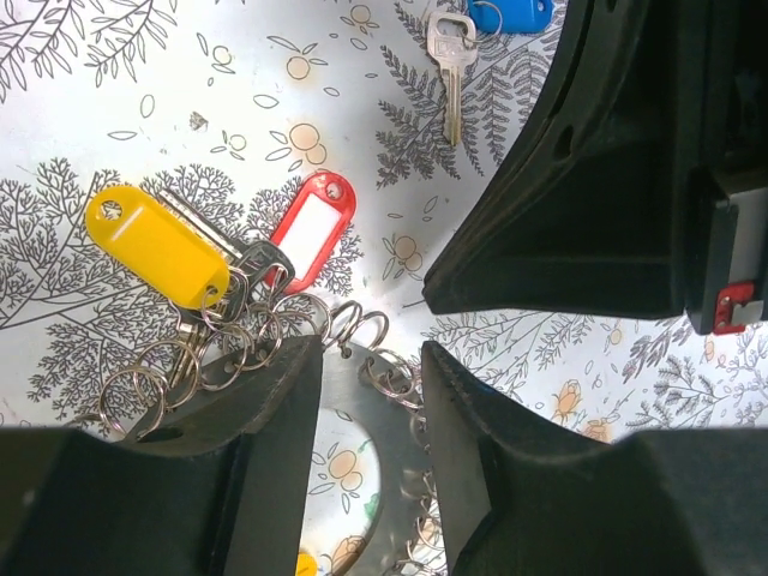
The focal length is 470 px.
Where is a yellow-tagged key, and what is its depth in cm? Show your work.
Location: (126, 221)
Edges: (94, 198), (222, 295)
Span in pixels = sqrt((222 - 94)^2 + (295 - 198)^2) = 161 px
Physical span ≈ 4.9 cm
Depth = focal length * physical span / span in pixels = 470 * 4.9 / 161 = 14.3 cm
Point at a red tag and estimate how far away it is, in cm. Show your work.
Location: (318, 216)
Edges: (285, 216), (334, 246)
Span in pixels = sqrt((334 - 285)^2 + (246 - 216)^2) = 57 px
Physical span ≈ 2.2 cm
Depth = focal length * physical span / span in pixels = 470 * 2.2 / 57 = 18.1 cm
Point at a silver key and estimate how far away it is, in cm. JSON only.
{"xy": [454, 53], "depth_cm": 19.6}
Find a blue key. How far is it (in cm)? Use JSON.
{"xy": [532, 21], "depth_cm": 20.9}
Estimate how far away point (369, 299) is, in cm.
19.4
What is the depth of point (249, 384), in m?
0.102
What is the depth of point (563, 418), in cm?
25.6
